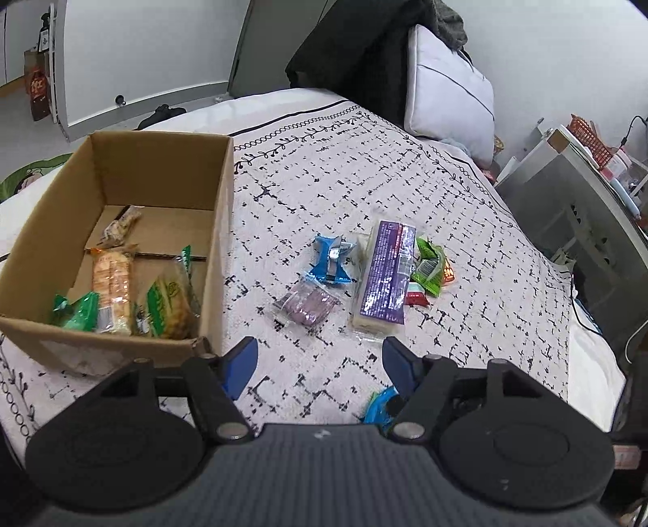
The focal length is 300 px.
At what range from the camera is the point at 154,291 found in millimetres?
193

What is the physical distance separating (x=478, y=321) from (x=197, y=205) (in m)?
0.338

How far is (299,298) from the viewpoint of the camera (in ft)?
0.826

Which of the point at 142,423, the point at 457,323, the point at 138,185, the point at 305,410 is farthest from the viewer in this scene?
the point at 457,323

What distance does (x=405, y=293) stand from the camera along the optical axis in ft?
0.864

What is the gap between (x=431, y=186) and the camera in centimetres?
48.0

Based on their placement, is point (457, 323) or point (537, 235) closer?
point (457, 323)

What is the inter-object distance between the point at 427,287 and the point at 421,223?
129 mm

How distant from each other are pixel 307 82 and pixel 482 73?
588 mm

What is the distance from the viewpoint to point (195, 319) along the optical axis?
18.5 centimetres

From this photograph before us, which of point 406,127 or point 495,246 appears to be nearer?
point 495,246

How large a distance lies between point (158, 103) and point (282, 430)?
149.7 cm

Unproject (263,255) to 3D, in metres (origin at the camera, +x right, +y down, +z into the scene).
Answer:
(-0.056, -0.015, 0.292)

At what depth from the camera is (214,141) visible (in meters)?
0.237

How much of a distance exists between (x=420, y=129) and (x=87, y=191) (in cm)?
58.0

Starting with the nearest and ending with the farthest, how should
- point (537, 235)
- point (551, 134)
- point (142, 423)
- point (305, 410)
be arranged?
point (142, 423) < point (305, 410) < point (551, 134) < point (537, 235)

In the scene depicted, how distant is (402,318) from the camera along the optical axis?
0.845 feet

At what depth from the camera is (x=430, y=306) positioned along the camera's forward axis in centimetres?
30.9

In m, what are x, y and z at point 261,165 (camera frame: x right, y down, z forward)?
(-0.077, -0.137, 0.372)

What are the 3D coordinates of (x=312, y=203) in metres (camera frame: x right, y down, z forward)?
(-0.010, -0.080, 0.357)

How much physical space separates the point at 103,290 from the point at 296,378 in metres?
0.168

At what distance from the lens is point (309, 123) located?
18.47 inches

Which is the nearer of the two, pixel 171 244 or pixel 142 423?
pixel 142 423
